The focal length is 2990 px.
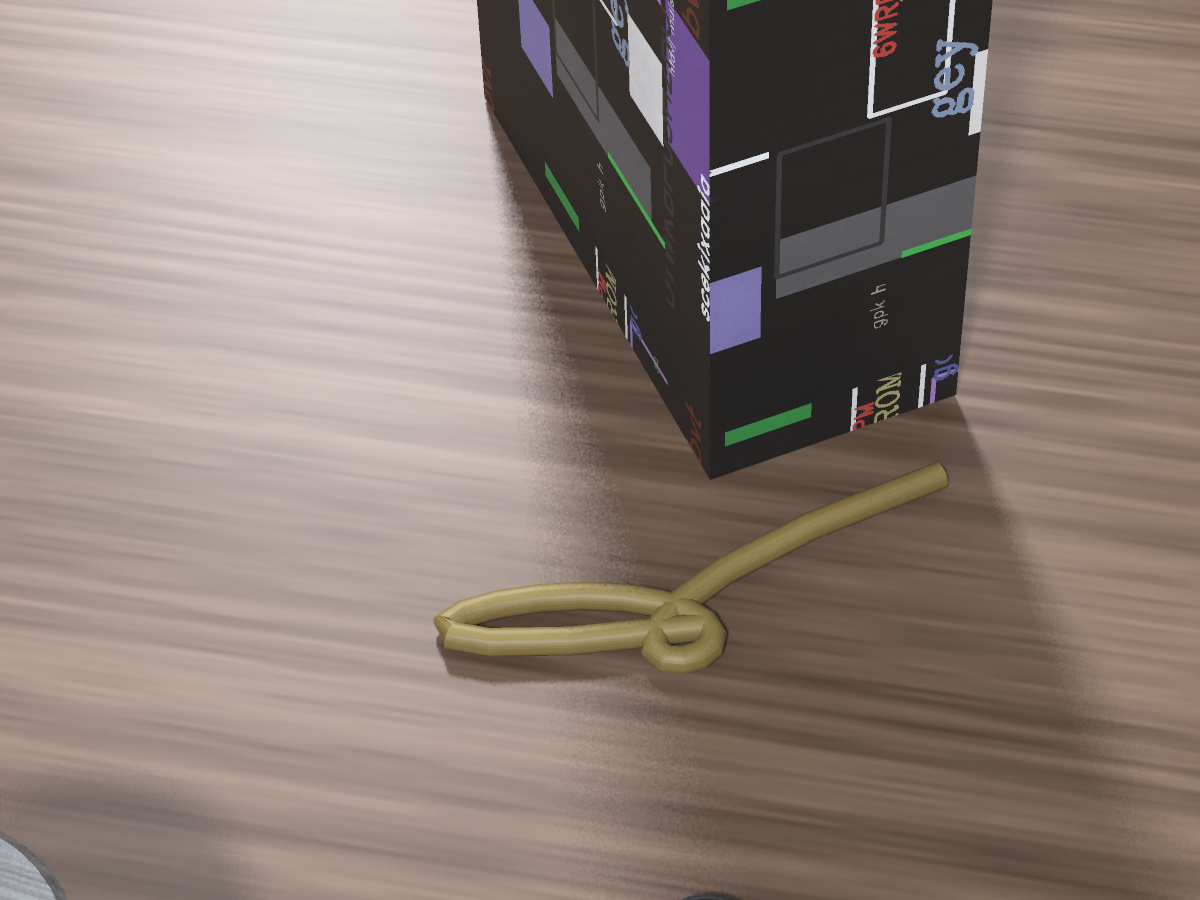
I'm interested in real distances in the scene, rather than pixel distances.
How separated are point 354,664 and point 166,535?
59 mm

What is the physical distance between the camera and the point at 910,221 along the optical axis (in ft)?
2.137

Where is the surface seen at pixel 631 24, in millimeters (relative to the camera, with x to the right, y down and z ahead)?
(7, -90, 633)

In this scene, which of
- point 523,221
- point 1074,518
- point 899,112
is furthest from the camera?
point 523,221

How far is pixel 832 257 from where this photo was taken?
650mm

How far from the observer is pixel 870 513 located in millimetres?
678

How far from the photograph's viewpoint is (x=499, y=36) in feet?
2.430

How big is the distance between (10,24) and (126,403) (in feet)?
0.473

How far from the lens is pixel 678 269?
65.8 centimetres

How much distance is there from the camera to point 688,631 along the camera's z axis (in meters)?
0.655

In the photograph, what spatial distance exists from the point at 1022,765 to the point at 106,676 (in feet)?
0.659

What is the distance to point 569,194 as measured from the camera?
72.6 cm

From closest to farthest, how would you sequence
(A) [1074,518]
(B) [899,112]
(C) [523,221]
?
(B) [899,112]
(A) [1074,518]
(C) [523,221]

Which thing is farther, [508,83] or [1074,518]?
[508,83]

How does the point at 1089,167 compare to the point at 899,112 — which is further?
the point at 1089,167

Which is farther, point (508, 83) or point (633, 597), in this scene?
point (508, 83)

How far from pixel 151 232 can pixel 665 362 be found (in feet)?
0.470

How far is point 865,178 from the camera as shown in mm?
635

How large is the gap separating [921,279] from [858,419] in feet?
0.142

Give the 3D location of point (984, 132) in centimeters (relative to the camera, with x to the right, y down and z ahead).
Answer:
(9.8, -8.1, 76.3)

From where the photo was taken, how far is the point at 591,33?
0.663 m

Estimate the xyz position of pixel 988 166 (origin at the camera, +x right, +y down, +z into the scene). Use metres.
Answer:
(0.098, -0.072, 0.755)

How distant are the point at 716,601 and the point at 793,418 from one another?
0.048 metres
